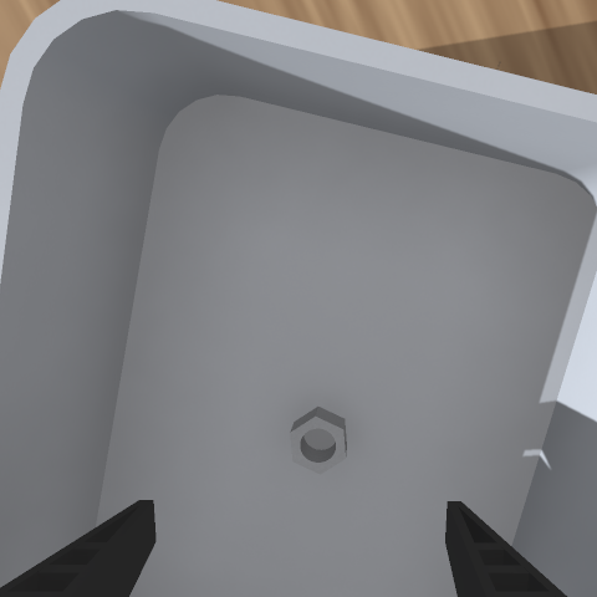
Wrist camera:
Prompt: How do I get my jaws over to the bin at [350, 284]? Need all three directions.
A) right by 12 millimetres, down by 54 millimetres, forward by 36 millimetres
B) right by 12 millimetres, up by 54 millimetres, forward by 36 millimetres
Response: B) right by 12 millimetres, up by 54 millimetres, forward by 36 millimetres

Prompt: To aim at the spot at [52, 536], where should the TCP go, across and up or down?
A) left by 69 millimetres, down by 11 millimetres
B) right by 69 millimetres, down by 11 millimetres
Response: A) left by 69 millimetres, down by 11 millimetres

Prompt: 10 millimetres forward along the gripper axis — would that still leave it short of the nut?
A) Yes
B) No
Response: A) Yes

Prompt: In the wrist-mounted camera's picture, how far above or below the tool's aim does the spot at [173, 351] appear?
A) up by 33 millimetres
B) down by 33 millimetres
Response: A) up by 33 millimetres

